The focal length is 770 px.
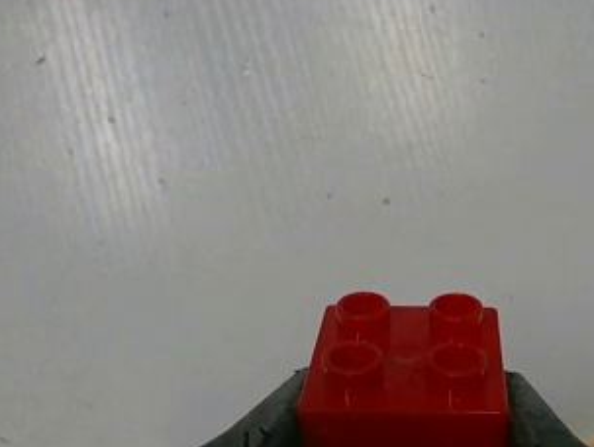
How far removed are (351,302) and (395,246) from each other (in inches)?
6.87

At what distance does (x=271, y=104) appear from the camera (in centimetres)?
31.2

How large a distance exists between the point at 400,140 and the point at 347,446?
206 mm

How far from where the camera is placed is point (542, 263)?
0.303 m

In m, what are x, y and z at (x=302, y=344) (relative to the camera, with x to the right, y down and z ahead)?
(0.003, 0.048, 0.311)

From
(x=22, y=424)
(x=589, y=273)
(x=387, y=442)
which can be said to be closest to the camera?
(x=387, y=442)

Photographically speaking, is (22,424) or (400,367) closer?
(400,367)

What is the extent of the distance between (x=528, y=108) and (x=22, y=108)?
0.642 feet

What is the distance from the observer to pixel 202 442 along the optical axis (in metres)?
0.315

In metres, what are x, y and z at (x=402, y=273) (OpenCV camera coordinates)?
(0.043, 0.020, 0.308)

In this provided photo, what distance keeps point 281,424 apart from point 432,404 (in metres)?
0.022

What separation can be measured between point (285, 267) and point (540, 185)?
0.108 m

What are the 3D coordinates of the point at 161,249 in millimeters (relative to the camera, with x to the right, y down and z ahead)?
(-52, 11, 316)

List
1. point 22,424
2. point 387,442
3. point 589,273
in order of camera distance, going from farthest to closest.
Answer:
1. point 22,424
2. point 589,273
3. point 387,442

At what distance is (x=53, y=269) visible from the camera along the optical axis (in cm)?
32.0

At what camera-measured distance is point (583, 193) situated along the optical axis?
301 mm

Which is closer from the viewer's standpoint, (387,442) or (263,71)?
(387,442)

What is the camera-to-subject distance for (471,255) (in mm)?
305

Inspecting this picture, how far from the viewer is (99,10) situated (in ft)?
1.043

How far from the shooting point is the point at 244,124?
31.3cm

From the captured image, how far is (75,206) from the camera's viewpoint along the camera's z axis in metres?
0.319

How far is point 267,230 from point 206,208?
2.5 cm
